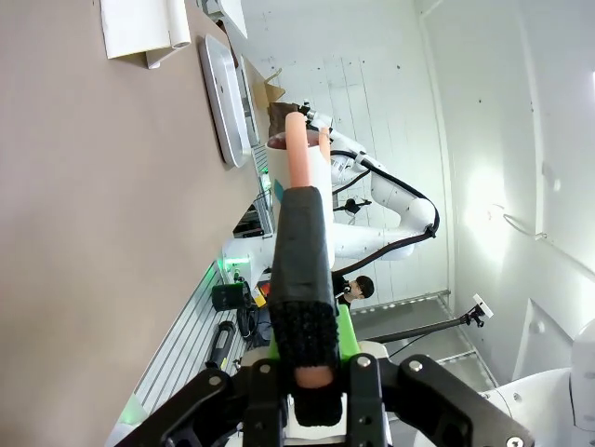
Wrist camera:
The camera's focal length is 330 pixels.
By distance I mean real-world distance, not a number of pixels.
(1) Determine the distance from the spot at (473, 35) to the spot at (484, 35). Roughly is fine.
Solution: 0.21 m
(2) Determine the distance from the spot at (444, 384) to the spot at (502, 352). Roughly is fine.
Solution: 3.80 m
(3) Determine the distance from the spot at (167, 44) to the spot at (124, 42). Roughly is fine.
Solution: 0.06 m
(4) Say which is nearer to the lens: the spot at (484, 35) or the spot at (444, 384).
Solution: The spot at (444, 384)
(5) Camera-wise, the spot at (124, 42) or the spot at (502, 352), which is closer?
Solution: The spot at (124, 42)
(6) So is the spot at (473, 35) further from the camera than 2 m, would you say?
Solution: Yes
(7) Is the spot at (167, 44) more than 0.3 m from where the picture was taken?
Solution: Yes
